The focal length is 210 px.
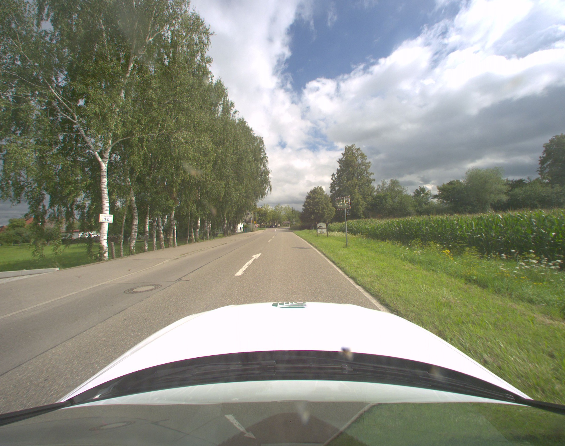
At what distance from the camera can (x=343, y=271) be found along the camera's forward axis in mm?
6417

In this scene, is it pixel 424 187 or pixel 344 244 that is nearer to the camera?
pixel 344 244

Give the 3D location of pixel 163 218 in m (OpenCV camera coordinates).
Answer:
(-8.45, -0.18, 14.51)

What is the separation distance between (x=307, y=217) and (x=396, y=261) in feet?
139

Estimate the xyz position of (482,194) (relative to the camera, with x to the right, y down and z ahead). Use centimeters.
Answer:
(4548, -619, 4910)

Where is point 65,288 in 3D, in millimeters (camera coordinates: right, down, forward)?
(-5512, 1648, 5280)

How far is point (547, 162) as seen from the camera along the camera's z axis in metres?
54.3

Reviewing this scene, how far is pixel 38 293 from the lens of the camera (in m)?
4.91

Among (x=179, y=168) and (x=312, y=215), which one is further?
(x=312, y=215)

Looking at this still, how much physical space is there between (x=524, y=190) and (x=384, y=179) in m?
29.2

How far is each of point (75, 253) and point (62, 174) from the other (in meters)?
23.3

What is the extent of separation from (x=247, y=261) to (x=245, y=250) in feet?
13.3

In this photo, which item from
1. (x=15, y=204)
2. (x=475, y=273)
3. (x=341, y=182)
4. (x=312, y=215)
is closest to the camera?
(x=475, y=273)

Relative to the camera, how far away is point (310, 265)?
24.8ft

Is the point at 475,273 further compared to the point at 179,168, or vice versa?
the point at 179,168

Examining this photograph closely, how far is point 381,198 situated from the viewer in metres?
57.3

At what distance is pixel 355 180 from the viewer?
177ft

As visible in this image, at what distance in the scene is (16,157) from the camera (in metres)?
7.83

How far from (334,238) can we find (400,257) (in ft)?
38.0

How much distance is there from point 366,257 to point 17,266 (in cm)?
2753

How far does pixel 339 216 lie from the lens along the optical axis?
61502mm

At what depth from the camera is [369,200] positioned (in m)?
58.6

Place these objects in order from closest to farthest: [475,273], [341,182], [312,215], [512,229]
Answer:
1. [475,273]
2. [512,229]
3. [312,215]
4. [341,182]
